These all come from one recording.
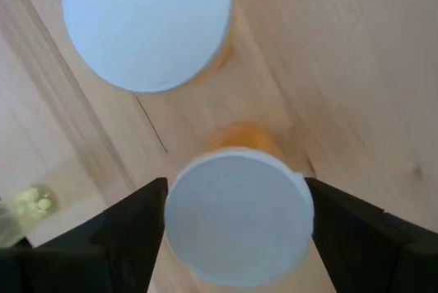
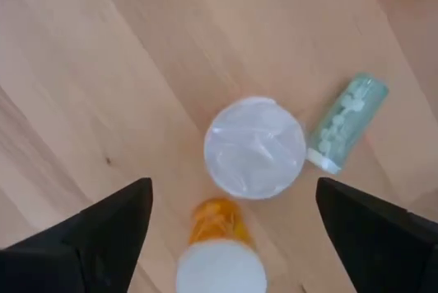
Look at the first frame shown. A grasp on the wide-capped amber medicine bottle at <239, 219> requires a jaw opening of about 4 centimetres.
